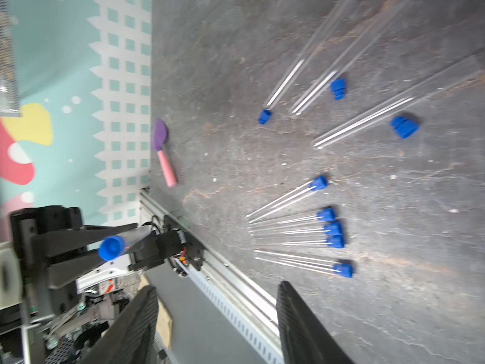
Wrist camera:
1. What would it take, sideways and vertically, for the arm to point at the blue stopper at pixel (405, 127) in cm? Positive means right and down.
(19.1, -3.9)
2. Along the gripper's pointing direction, how far is the fingertip plane from the blue stopper at pixel (405, 127) in cm?
15.1
